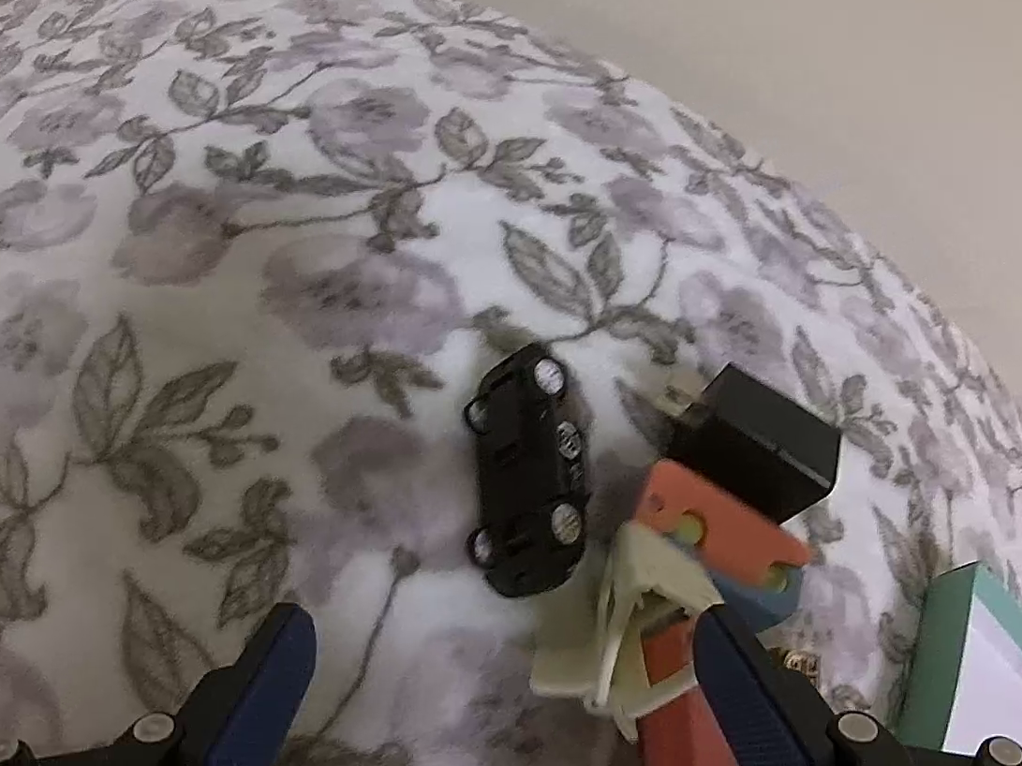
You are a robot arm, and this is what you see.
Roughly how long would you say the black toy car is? roughly 2.8 in
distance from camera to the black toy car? roughly 6.0 in
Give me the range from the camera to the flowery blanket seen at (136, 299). roughly 6.7 in
